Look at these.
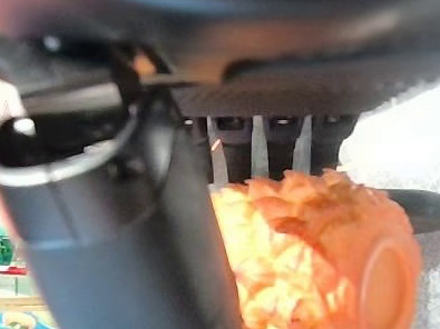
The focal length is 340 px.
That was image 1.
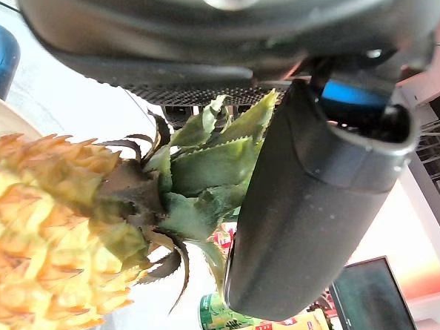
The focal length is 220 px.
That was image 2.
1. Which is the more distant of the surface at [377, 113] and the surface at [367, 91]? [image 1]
surface at [377, 113]
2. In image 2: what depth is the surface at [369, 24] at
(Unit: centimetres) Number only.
4.4
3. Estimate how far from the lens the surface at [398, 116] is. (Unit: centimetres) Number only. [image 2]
5.3
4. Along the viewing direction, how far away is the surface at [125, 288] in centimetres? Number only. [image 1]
5.7
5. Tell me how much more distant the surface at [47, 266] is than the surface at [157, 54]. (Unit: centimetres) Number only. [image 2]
3.2
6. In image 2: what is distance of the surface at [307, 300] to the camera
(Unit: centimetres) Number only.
7.3
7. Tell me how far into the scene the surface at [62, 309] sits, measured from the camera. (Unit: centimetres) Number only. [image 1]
6.0
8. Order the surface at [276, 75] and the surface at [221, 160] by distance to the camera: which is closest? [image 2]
surface at [276, 75]
